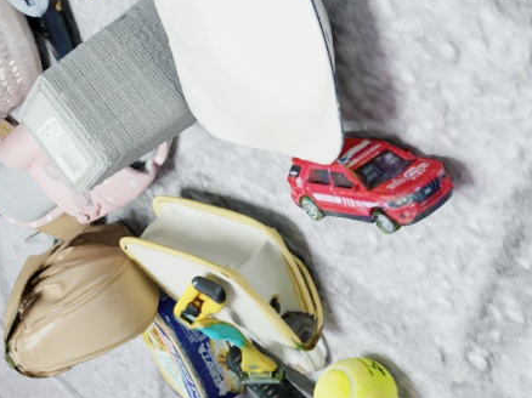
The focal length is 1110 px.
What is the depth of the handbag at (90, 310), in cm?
102.9
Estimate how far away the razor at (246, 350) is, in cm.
93.2
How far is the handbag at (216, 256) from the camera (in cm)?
93.2
